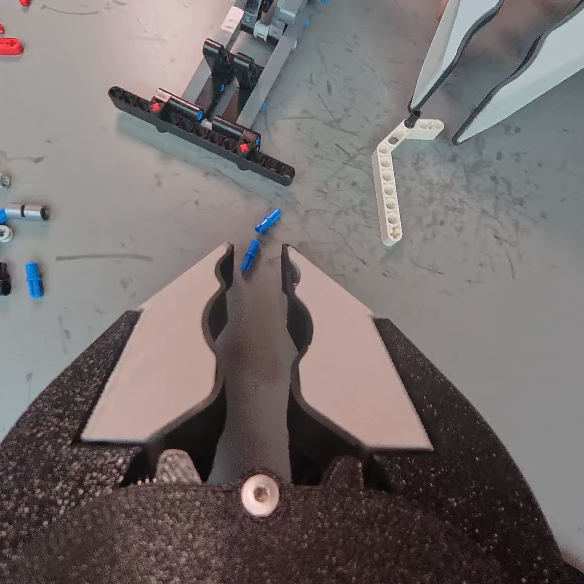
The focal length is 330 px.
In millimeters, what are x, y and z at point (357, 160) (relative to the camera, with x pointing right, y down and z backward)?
(35, -72, -183)

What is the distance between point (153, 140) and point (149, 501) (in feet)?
0.557

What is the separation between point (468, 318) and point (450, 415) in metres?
0.115

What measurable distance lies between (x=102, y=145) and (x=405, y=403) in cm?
18.0

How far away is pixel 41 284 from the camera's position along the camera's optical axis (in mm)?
139

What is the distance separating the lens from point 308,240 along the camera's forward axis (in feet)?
0.552

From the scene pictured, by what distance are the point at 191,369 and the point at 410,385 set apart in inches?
2.00

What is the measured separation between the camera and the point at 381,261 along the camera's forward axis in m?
0.172

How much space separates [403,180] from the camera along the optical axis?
0.185 meters

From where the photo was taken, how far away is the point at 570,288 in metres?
0.186

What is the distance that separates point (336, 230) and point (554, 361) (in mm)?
123

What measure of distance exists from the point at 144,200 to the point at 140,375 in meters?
0.114

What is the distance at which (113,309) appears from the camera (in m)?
0.144

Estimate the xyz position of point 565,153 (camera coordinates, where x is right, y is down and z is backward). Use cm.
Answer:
(15.7, -8.1, -20.7)

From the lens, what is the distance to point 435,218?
7.20 inches

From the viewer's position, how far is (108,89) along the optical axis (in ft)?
0.545

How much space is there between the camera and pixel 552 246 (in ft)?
0.625

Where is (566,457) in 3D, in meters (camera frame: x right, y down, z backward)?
(0.123, 0.075, -0.166)
